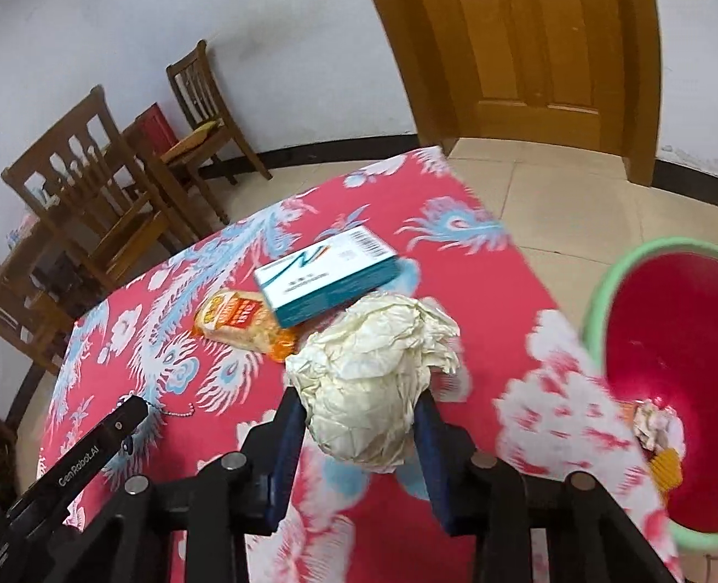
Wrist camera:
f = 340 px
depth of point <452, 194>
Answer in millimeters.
278 millimeters

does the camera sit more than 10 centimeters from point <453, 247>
Yes

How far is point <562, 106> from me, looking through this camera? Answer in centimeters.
104.8 centimeters

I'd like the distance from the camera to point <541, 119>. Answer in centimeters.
114.4 centimeters

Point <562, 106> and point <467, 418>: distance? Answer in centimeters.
145.2 centimeters

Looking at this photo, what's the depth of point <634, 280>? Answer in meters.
0.200 meters

